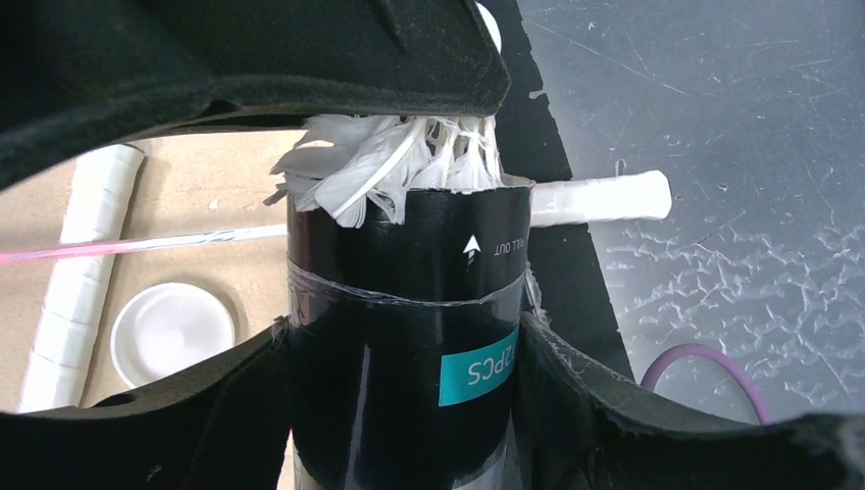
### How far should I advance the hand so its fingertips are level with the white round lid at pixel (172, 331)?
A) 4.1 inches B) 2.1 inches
B

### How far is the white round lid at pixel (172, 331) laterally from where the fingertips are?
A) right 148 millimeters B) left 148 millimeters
B

